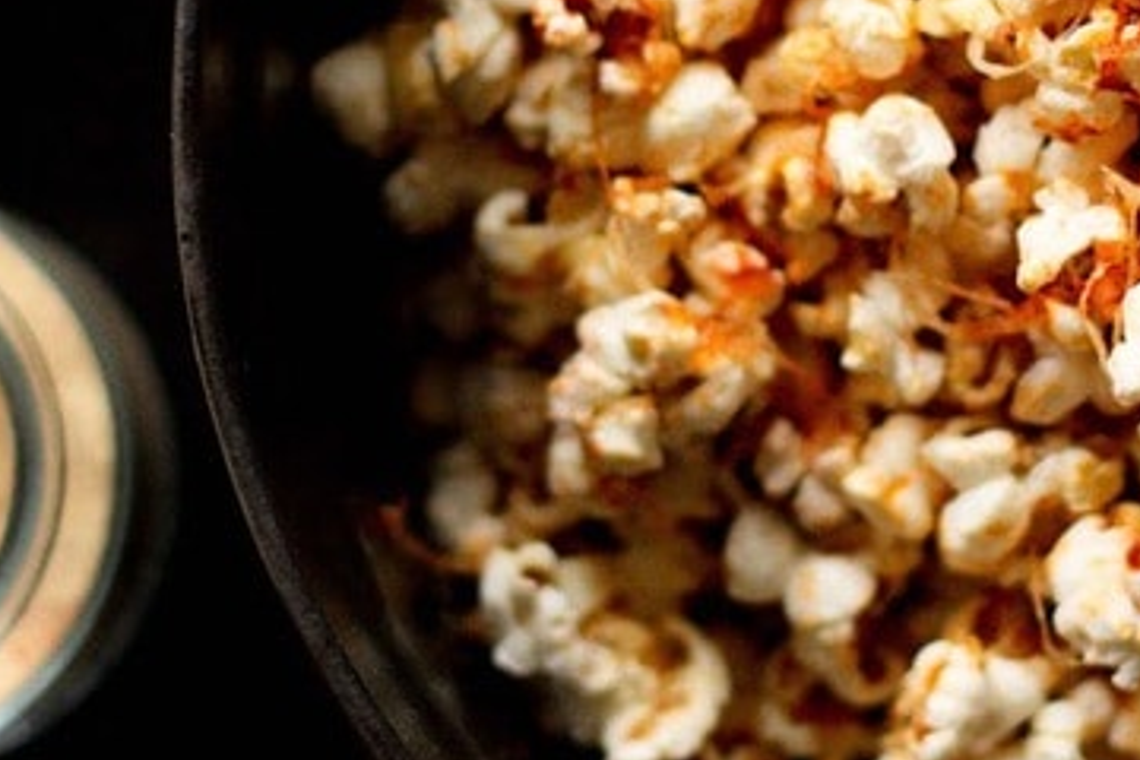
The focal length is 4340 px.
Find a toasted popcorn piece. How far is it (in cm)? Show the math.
Pixel: (1113, 593)
Edges: (1100, 514), (1132, 685)
Size in the image = √((1132 − 1100)² + (685 − 514)²) = 174 px
Actual size ≈ 2.0 cm
Distance from the camera = focal length × actual size / size in the image = 4340 × 2.0 / 174 = 49.9 cm
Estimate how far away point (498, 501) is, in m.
0.536
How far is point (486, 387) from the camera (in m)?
0.536
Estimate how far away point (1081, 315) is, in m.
0.494
